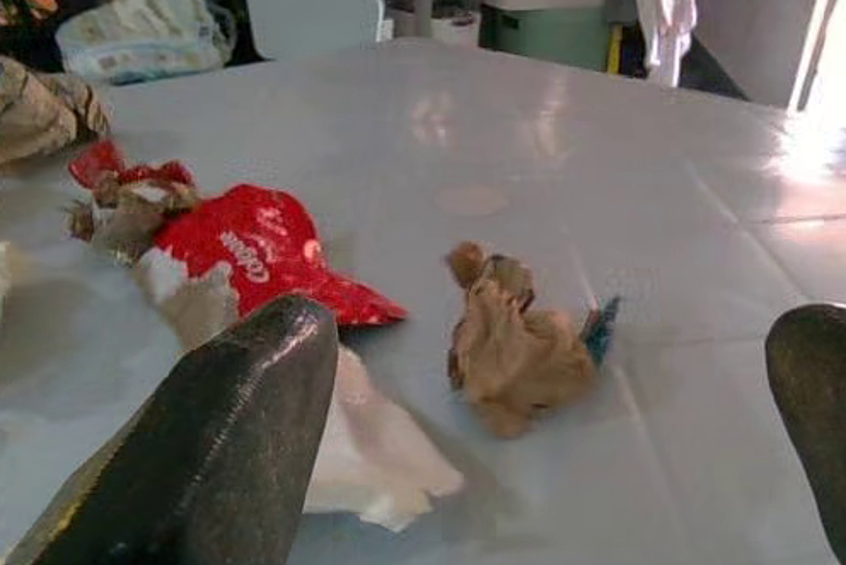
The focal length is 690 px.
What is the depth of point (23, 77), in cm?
42.9
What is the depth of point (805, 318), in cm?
9.8
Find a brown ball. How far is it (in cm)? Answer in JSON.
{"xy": [524, 347], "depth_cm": 25.2}
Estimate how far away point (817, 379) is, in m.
0.09
